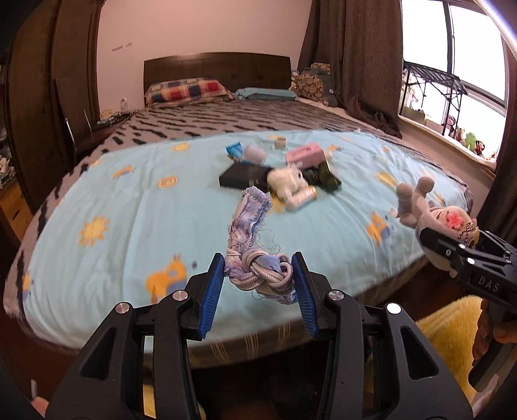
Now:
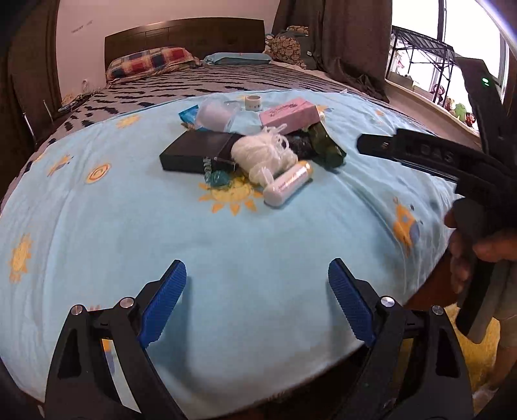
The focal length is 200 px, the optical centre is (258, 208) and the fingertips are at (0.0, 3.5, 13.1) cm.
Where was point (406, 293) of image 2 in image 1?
[378, 273]
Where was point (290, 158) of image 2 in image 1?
[302, 184]
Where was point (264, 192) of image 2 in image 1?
[286, 203]
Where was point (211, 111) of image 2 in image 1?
[252, 151]
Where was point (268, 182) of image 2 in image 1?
[288, 197]
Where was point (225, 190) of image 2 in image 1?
[262, 201]
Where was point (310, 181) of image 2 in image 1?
[315, 199]
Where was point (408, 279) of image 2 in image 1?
[379, 265]
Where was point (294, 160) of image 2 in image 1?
[305, 186]
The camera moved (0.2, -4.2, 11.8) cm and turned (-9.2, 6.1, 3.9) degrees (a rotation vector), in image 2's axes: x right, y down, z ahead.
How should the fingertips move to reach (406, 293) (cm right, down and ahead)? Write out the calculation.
Same point in image 1: (378, 273)
Lens distortion: too large to triangulate
Depth by eye ~ 14.2 cm
Right of the camera ~ 14.4 cm
Down from the camera ~ 8.3 cm
From the fingertips = (right, down, depth) - fingertips = (14.4, 8.3, 14.2) - (0.0, 3.5, 13.1) = (14.4, 4.8, 1.1) cm
Is that point where the fingertips would close? no
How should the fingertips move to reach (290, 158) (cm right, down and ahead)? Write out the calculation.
Same point in image 1: (302, 184)
Lens distortion: too large to triangulate
Depth by eye ~ 19.7 cm
Right of the camera ~ 3.2 cm
Down from the camera ~ -5.1 cm
From the fingertips = (right, down, depth) - fingertips = (3.2, -5.1, 19.7) - (0.0, 3.5, 13.1) = (3.2, -8.6, 6.6) cm
Is that point where the fingertips would close? no
